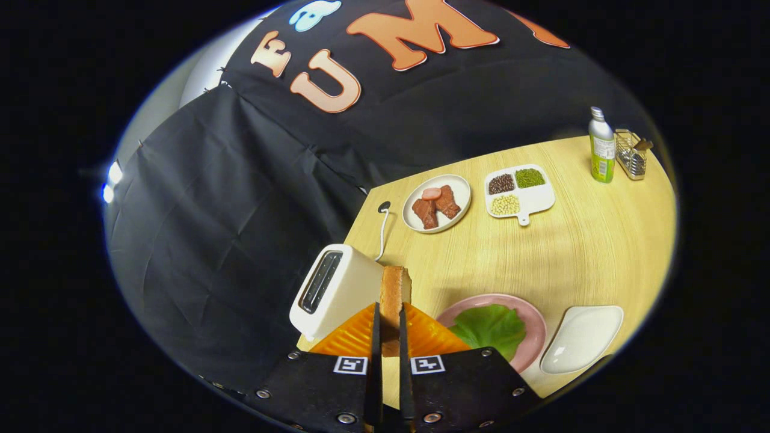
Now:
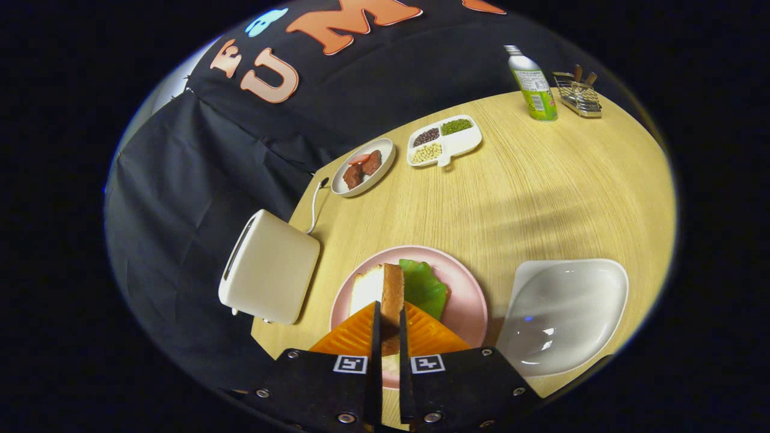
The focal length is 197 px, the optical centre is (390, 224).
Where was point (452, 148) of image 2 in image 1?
[529, 205]
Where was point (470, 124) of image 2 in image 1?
[543, 178]
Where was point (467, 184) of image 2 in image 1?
[539, 242]
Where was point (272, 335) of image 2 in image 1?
hidden
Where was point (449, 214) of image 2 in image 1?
[525, 268]
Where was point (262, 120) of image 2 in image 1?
[312, 128]
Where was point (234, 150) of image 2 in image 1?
[280, 156]
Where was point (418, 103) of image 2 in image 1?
[484, 136]
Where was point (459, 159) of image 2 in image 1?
[534, 216]
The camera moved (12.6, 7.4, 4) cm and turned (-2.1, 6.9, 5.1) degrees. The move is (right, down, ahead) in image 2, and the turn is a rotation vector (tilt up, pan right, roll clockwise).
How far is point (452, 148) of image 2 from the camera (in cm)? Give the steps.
Same point in image 1: (529, 205)
Lens distortion: too large to triangulate
Depth by eye: about 32.6 cm
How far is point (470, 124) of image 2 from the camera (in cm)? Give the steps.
Same point in image 1: (543, 178)
Lens distortion: too large to triangulate
Depth by eye: about 33.5 cm
